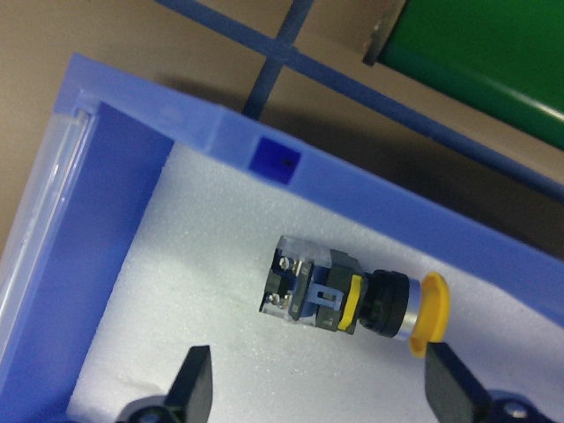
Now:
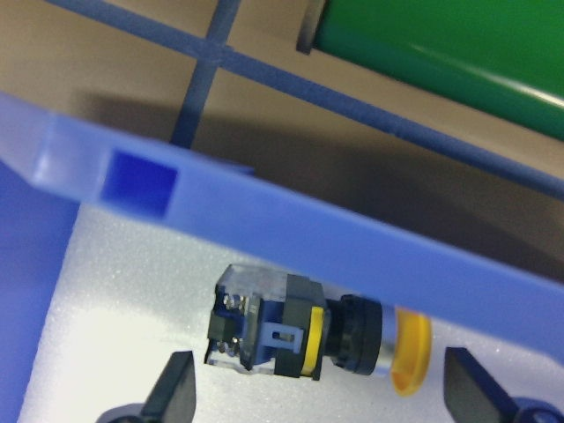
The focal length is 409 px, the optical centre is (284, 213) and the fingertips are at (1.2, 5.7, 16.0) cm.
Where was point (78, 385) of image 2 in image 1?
[143, 324]
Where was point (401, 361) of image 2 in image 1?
[421, 328]
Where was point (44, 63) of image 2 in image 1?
[134, 48]
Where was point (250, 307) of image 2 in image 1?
[302, 269]
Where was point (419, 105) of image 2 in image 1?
[457, 114]
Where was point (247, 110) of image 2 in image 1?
[305, 104]
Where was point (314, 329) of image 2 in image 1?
[353, 293]
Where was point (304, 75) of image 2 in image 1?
[359, 80]
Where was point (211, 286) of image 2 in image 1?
[264, 252]
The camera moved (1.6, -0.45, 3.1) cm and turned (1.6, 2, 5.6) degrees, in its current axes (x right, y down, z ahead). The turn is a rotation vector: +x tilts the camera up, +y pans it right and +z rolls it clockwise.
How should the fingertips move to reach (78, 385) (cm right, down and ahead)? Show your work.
Same point in image 1: (143, 324)
Lens distortion: small
With the camera's turn undone = (143, 324) rotated by (-1.6, -2, -5.6) degrees = (138, 352)
Shift in x = 138 - 78 = 60 px
Pixels from centre = 138 - 284 = -146 px
Depth = (focal length * move right - pixels from centre * move ahead) / shift = (409 * 1.6 - (-146) * 3.1) / 60 = (654.4 - (-452.6)) / 60 = 1107 / 60 = 18.4 cm
Right of the camera = (x - centre x) * depth / focal length = (78 - 284) * 18.4 / 409 = -9.3 cm
Down from the camera = (y - centre y) * depth / focal length = (385 - 213) * 18.4 / 409 = 7.7 cm
Offset = (right, down, depth) - fingertips = (-9.3, 7.7, 18.4) - (1.2, 5.7, 16.0) = (-10.5, 2.0, 2.4) cm
Between the fingers? no
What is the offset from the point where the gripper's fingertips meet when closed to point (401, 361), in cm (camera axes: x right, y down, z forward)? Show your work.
Same point in image 1: (421, 328)
Lens distortion: small
With the camera's turn undone = (421, 328) rotated by (-1.6, -2, -5.6) degrees = (417, 326)
Shift in y = 326 - 361 = -35 px
Pixels from centre = 326 - 213 = 113 px
Depth = (focal length * move down - pixels from centre * move ahead) / shift = (409 * (-0.45) - 113 * 3.1) / (-35) = (-184.05 - 350.3) / (-35) = -534.35 / (-35) = 15.3 cm
Right of the camera = (x - centre x) * depth / focal length = (401 - 284) * 15.3 / 409 = 4.4 cm
Down from the camera = (y - centre y) * depth / focal length = (361 - 213) * 15.3 / 409 = 5.5 cm
Offset = (right, down, depth) - fingertips = (4.4, 5.5, 15.3) - (1.2, 5.7, 16.0) = (3.2, -0.2, -0.7) cm
Between the fingers? maybe
